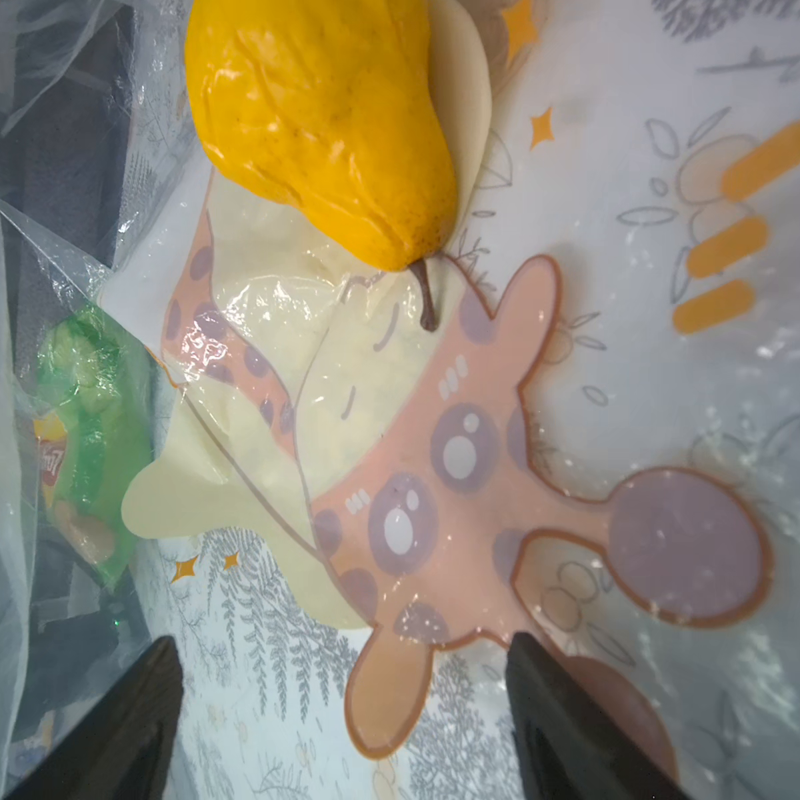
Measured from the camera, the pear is 11 centimetres away.
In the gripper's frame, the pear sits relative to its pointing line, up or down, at 10 centimetres up.
